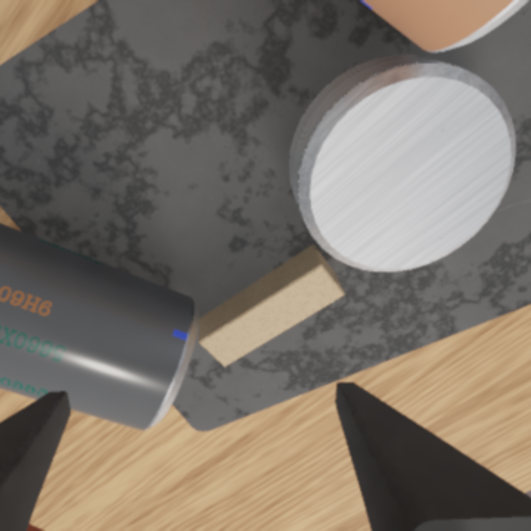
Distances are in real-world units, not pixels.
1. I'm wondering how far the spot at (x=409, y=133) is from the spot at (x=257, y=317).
10.7cm
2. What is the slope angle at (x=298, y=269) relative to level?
89°
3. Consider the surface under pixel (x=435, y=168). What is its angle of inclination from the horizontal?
0°
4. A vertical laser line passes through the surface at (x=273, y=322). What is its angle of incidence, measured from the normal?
0°
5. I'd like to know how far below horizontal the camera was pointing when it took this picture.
59°
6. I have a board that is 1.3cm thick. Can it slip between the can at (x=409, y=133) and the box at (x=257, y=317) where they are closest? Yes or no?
No
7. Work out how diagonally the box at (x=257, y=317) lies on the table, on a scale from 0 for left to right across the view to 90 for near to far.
35°
